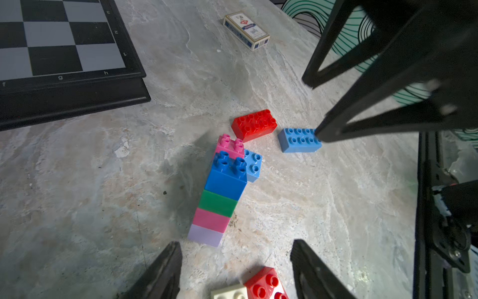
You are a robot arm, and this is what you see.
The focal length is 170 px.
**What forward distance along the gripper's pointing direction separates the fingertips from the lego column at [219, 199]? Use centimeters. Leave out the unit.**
5.0

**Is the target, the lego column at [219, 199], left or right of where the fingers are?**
left

